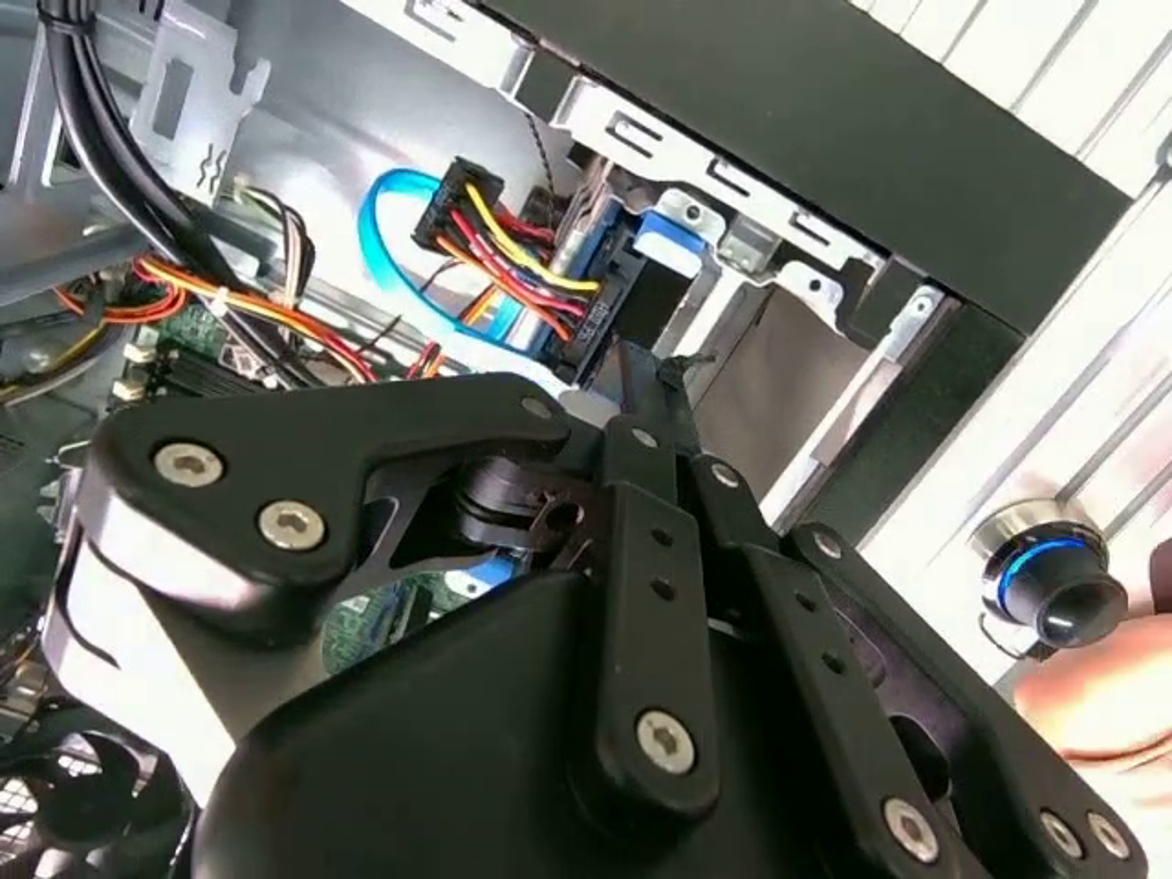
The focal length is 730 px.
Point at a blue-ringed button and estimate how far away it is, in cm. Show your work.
Pixel: (1044, 577)
Endpoints: (1033, 499), (1066, 647)
Span in pixels = sqrt((1066 - 1033)**2 + (647 - 499)**2) = 152 px
Real span ~ 7.7 cm
Distance from the camera = focal length * real span / span in pixels = 730 * 7.7 / 152 = 37.0 cm
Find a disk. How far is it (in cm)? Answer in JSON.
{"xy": [654, 249], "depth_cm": 17.4}
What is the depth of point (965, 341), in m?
0.17
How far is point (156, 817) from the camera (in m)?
0.35
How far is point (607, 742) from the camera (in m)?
0.06
